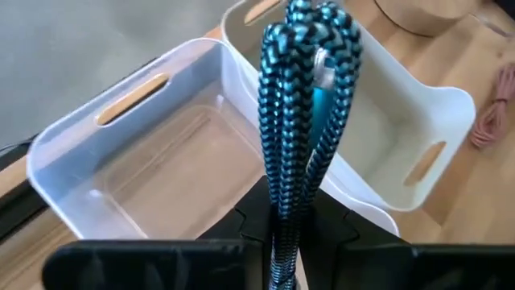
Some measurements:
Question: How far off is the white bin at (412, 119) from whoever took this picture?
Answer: approximately 10.6 inches

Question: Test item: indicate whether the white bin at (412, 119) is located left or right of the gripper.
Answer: right

